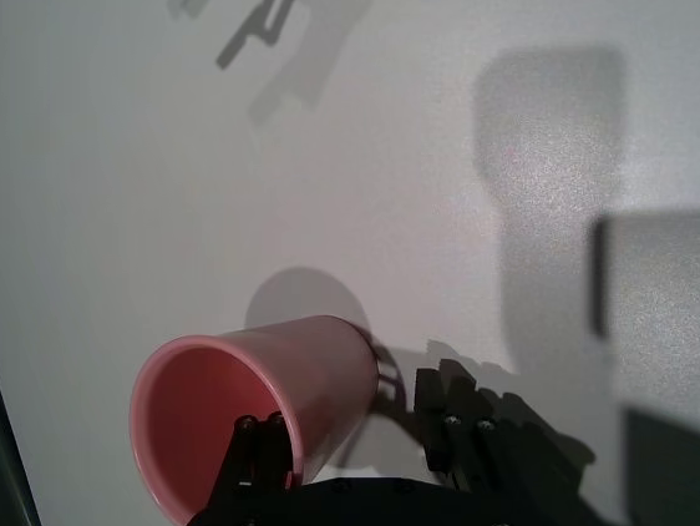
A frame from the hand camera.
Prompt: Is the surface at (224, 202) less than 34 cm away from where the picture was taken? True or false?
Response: True

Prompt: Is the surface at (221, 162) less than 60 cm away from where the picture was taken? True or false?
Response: True

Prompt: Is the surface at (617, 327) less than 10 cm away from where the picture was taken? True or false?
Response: False

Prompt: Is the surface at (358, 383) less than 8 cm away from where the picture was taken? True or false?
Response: False

